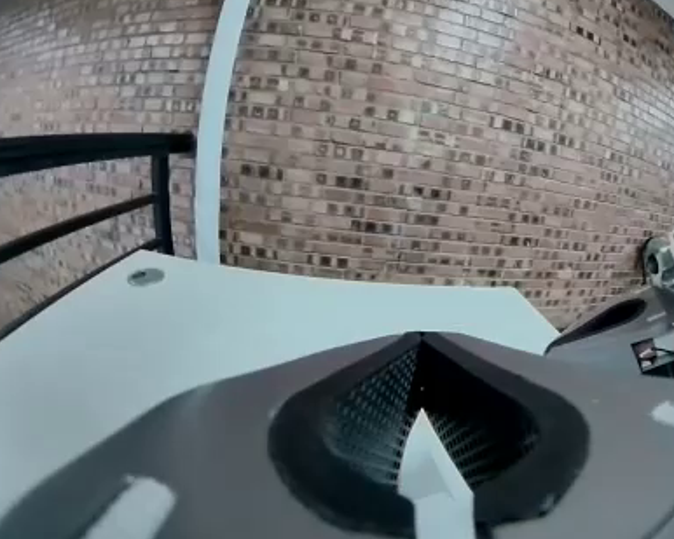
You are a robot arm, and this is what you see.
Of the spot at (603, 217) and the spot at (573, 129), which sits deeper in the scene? The more distant is the spot at (603, 217).
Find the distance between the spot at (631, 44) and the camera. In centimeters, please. Roughly 48.8 cm from the viewpoint.
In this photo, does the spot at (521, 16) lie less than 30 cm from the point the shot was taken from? no
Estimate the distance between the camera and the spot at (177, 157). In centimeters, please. Looks like 110.2 cm.
